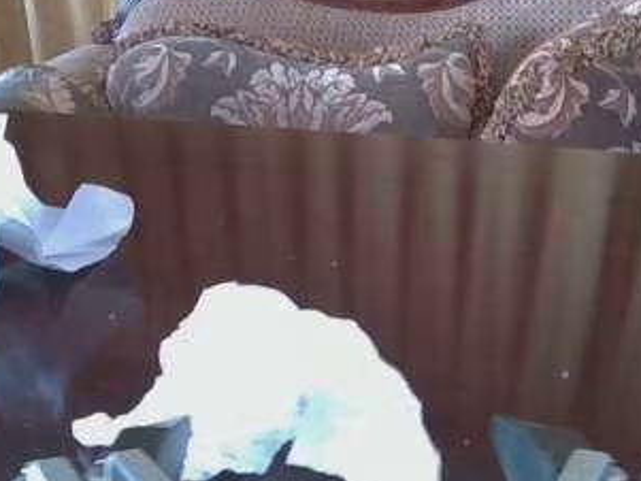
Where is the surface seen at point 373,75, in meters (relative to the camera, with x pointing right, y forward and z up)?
(0.093, 1.462, 0.289)

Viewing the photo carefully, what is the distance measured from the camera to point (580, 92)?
1.31 m

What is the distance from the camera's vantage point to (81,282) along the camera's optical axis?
0.34m

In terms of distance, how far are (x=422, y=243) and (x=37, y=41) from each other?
7.693 feet

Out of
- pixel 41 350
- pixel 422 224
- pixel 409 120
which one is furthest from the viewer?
pixel 409 120

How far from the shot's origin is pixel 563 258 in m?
0.35

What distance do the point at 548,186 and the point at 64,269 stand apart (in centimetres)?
23.7

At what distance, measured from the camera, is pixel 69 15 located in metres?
2.43

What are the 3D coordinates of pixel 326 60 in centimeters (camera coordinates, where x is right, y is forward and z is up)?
(1.2, 149.9, 32.3)

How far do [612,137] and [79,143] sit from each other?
0.98 meters

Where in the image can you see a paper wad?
(273,392)

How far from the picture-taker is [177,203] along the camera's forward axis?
41.2 cm

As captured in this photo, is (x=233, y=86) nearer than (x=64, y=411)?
No

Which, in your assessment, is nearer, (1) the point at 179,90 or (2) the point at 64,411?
(2) the point at 64,411

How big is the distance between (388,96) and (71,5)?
1.37 metres

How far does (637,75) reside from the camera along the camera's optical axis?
4.246ft

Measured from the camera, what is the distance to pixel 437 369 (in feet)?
0.92

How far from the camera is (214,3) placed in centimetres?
163.9
